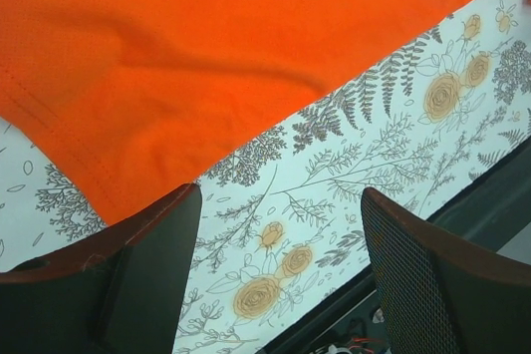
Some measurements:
how much further does the gripper need to advance to be level with the orange cloth located at (145, 35)
No need to be exact. Say it as you would aloud. -> Eight centimetres
Does the orange cloth located at (145, 35) sit on the left-hand side of the gripper in this picture? (Y/N) -> Y
